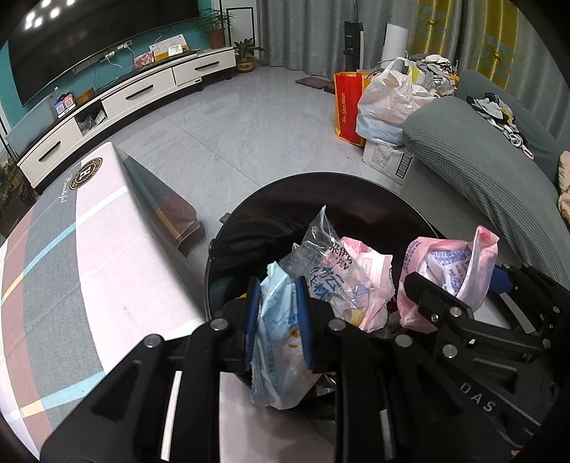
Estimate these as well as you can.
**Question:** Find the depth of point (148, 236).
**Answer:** 19.4 cm

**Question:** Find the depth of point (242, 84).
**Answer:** 158.3 cm

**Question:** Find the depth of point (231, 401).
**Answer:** 11.4 cm

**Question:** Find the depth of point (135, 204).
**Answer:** 22.4 cm

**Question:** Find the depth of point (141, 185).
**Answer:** 43.1 cm

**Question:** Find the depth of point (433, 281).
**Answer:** 10.8 cm

